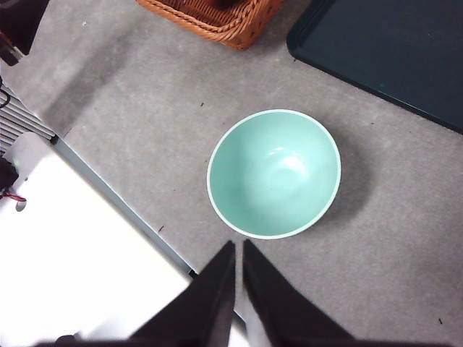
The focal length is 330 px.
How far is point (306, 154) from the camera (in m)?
0.329
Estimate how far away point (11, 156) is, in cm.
49.6
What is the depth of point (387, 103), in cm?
32.6
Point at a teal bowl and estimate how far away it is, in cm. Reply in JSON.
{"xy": [274, 173], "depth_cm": 34.2}
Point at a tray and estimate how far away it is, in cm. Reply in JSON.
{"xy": [391, 54], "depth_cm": 33.7}
